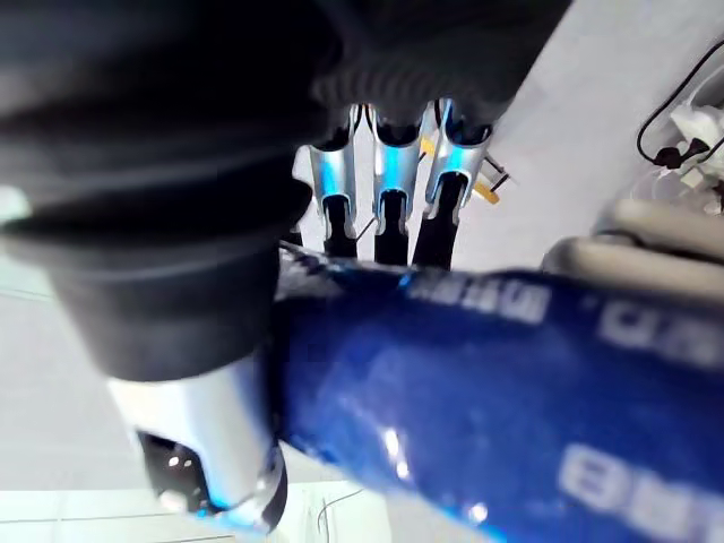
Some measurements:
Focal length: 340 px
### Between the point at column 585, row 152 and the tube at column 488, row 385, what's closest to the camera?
the tube at column 488, row 385

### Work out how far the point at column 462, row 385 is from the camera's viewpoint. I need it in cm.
8.2cm

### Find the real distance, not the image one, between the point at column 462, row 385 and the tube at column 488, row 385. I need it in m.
0.006m

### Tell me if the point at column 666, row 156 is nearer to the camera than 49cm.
no

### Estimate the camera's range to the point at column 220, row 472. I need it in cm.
10.6cm

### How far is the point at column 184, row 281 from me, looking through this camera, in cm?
6.4cm

